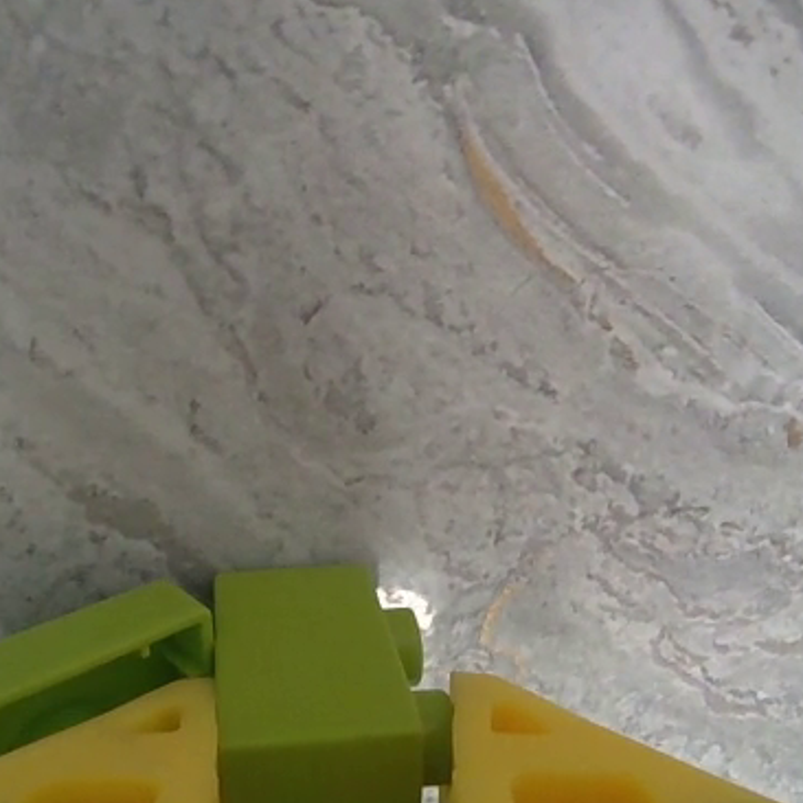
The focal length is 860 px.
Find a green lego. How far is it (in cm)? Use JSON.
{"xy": [308, 707], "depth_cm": 8.0}
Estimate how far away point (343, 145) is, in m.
0.093
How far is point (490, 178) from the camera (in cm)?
9.8
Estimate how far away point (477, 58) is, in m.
0.093
